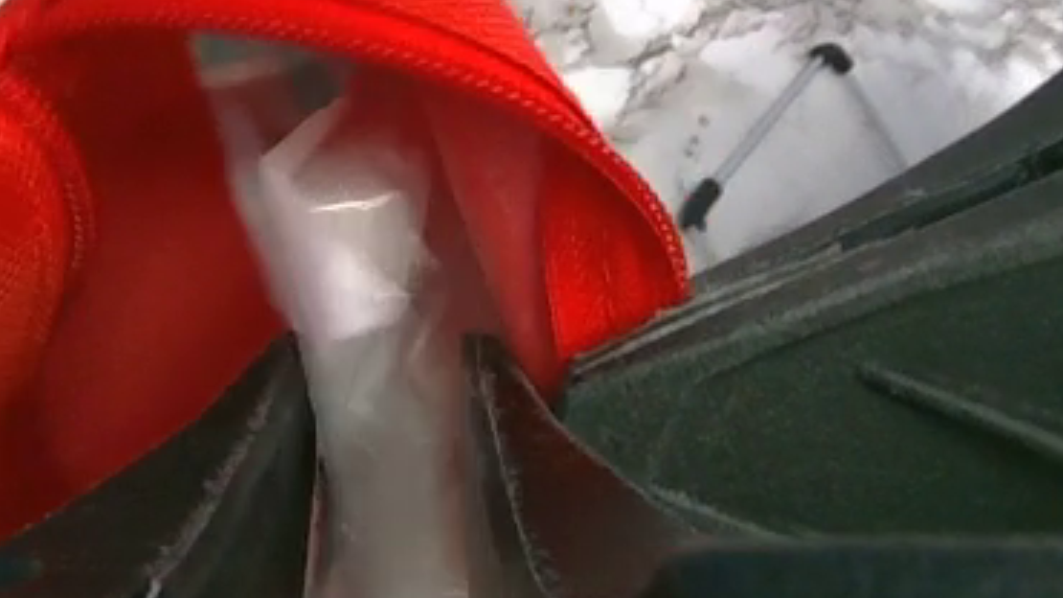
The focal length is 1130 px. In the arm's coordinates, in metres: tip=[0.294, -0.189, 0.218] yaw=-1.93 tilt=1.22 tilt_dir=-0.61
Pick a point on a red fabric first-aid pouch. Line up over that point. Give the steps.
Red fabric first-aid pouch: pixel (38, 286)
Going straight down, the gripper lands at: (389, 358)
Gap right in the image ≈ -0.046 m
Gap up in the image ≈ 0.004 m
Image right, in the arm's axes = (cos(yaw), sin(yaw)) = (cos(-1.93), sin(-1.93)) = (-0.352, -0.936)
Image up, in the arm's axes = (-sin(yaw), cos(yaw)) = (0.936, -0.352)
Move = gap right × image right + gap up × image up = -0.046 × (-0.352, -0.936) + 0.004 × (0.936, -0.352) = (0.020, 0.042) m
Target = tip + move = (0.294, -0.189) + (0.020, 0.042) = (0.314, -0.147) m
Length of the move = √(0.020² + 0.042²) = 0.047 m
Lined up already (within 0.02 m)? 0.047 ≥ 0.02, so no
